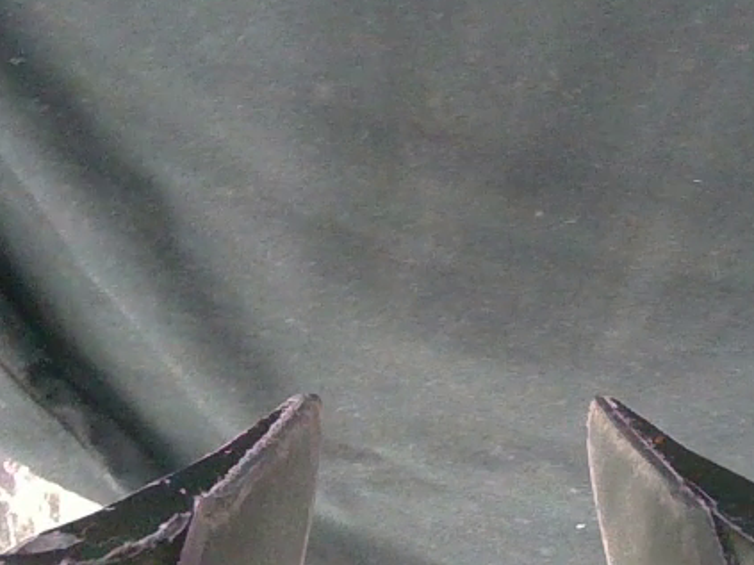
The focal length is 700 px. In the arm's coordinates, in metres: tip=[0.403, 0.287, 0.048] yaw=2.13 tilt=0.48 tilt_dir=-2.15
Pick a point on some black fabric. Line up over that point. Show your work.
Black fabric: at (458, 164)
Spot straight below the gripper: (481, 344)
Gap right in the image ≈ -0.005 m
Gap up in the image ≈ 0.046 m
Image right, in the arm's axes = (cos(yaw), sin(yaw)) = (cos(2.13), sin(2.13)) = (-0.531, 0.848)
Image up, in the arm's axes = (-sin(yaw), cos(yaw)) = (-0.848, -0.531)
Move = gap right × image right + gap up × image up = -0.005 × (-0.531, 0.848) + 0.046 × (-0.848, -0.531) = (-0.036, -0.029) m
New position = tip + move = (0.403, 0.287) + (-0.036, -0.029) = (0.367, 0.258) m
Distance to move = √((-0.036)² + (-0.029)²) = 0.046 m
Already lined up (within 0.02 m)? 0.046 ≥ 0.02, so no
